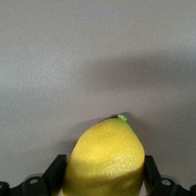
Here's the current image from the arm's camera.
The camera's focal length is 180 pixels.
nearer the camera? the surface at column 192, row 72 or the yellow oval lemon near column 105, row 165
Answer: the yellow oval lemon near column 105, row 165
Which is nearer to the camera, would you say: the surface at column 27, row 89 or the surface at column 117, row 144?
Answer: the surface at column 117, row 144
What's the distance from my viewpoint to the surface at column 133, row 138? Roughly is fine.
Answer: 14 centimetres
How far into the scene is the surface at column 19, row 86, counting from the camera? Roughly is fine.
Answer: 18 centimetres
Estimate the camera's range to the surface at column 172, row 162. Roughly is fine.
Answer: 18 centimetres
